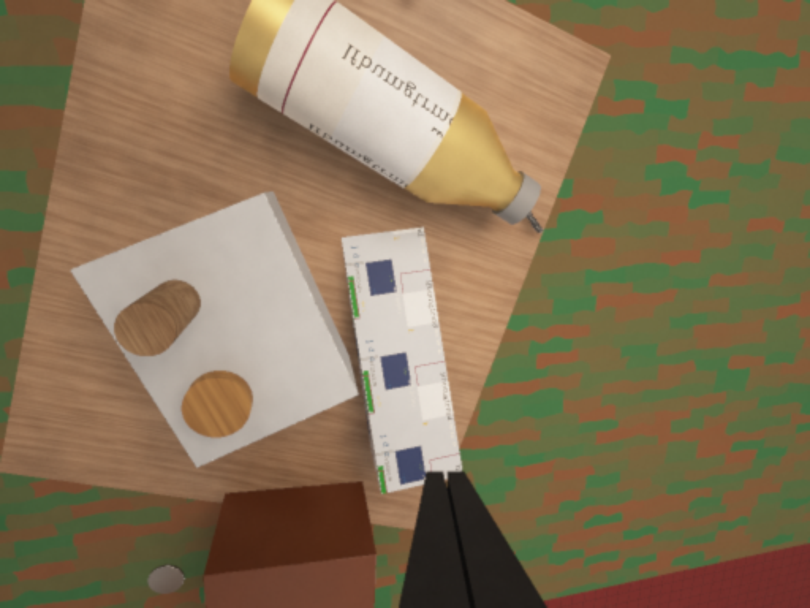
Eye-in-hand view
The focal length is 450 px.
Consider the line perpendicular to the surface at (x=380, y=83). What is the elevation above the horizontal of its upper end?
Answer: about 84°
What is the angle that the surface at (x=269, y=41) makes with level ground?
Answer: about 18°
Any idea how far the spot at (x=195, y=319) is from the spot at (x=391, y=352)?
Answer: about 122 mm
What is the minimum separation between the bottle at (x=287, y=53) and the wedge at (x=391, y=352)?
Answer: about 25 mm
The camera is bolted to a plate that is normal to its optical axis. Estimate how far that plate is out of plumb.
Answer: about 71°
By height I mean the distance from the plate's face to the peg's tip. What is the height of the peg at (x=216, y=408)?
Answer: about 10 mm
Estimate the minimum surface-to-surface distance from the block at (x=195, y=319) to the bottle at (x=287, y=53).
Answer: about 41 mm
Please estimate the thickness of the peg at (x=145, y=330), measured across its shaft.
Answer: about 23 mm
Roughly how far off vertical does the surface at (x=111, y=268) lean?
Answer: about 90°
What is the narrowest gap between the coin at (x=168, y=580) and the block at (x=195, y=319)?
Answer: about 126 mm
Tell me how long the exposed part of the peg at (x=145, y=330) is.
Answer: about 46 mm
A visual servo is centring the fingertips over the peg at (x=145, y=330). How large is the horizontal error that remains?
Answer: about 114 mm
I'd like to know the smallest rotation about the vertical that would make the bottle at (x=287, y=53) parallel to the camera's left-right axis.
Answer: about 30°
